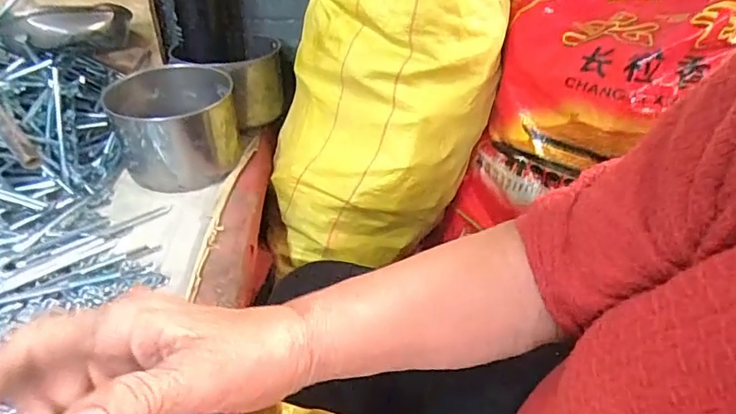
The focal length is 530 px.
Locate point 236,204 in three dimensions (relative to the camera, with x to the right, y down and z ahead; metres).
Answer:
(-0.139, -0.003, 0.569)

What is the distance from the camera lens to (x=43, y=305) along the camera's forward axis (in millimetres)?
434

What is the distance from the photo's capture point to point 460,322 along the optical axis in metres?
0.329

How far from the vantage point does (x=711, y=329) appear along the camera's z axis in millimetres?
200

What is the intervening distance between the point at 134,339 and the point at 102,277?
0.268 metres

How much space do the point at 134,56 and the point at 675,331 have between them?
70.6cm

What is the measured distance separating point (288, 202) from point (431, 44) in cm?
25.3

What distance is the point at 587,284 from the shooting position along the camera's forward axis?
0.295m

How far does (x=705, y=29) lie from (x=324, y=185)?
0.415 meters

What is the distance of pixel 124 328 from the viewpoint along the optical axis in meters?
0.236

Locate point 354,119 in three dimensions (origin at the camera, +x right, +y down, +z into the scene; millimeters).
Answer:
(-15, -98, 597)

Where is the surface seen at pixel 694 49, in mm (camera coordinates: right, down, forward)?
(310, -150, 495)

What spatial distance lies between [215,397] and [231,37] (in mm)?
544

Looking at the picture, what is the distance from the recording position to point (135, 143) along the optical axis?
58.9cm

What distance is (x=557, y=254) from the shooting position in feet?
1.060

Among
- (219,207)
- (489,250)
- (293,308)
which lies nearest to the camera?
(293,308)

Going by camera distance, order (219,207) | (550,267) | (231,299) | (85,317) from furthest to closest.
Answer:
(219,207), (231,299), (550,267), (85,317)

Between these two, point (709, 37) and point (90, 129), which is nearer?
point (709, 37)

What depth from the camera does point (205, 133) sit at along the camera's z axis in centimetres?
57.1

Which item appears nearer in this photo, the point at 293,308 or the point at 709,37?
the point at 293,308

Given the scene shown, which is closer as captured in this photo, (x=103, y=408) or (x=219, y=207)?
(x=103, y=408)

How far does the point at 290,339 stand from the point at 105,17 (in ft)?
1.609

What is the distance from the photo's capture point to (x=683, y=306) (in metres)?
0.217
